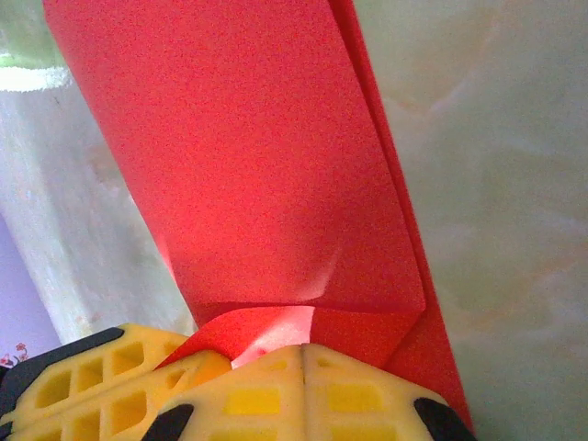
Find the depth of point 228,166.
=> 9.1 cm
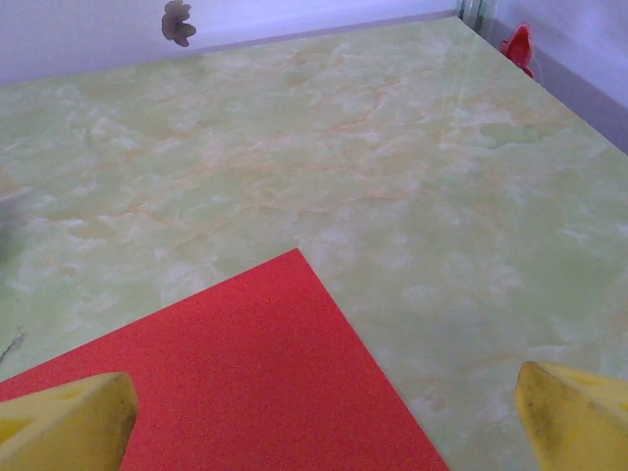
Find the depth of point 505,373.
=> 15.8 cm
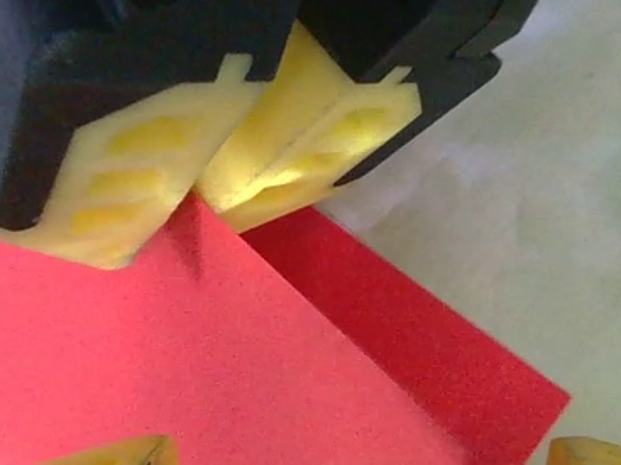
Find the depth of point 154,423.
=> 13.2 cm
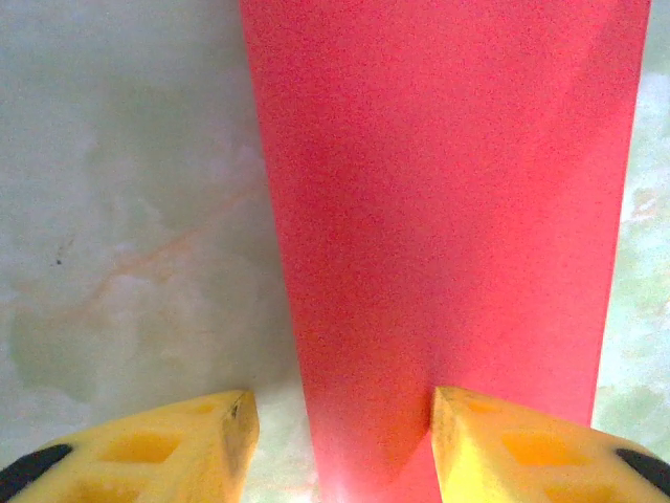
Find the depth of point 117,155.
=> 6.9 cm
